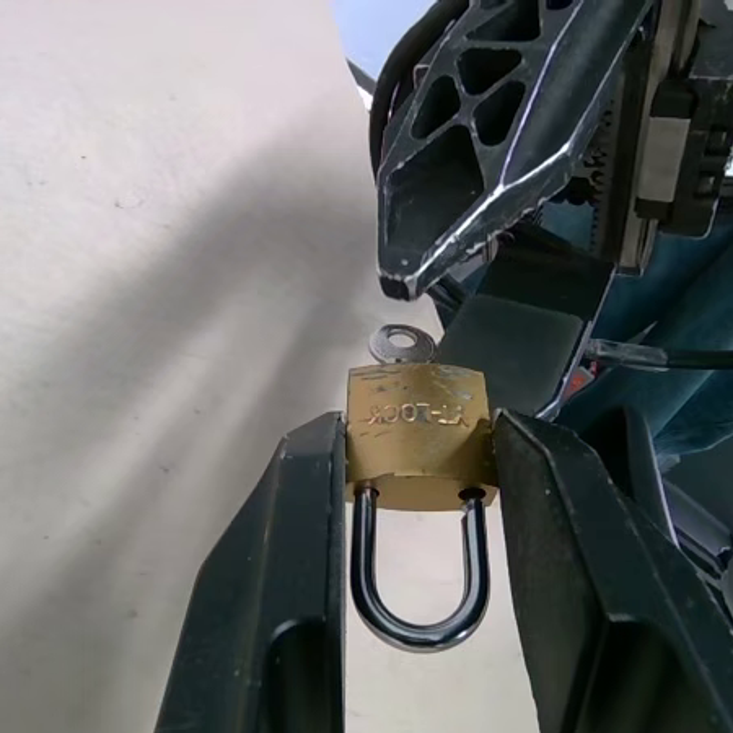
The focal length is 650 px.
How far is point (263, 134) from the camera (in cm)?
28.9
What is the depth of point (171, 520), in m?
0.154
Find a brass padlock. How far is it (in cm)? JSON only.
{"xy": [417, 416], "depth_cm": 9.6}
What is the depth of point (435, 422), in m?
0.095
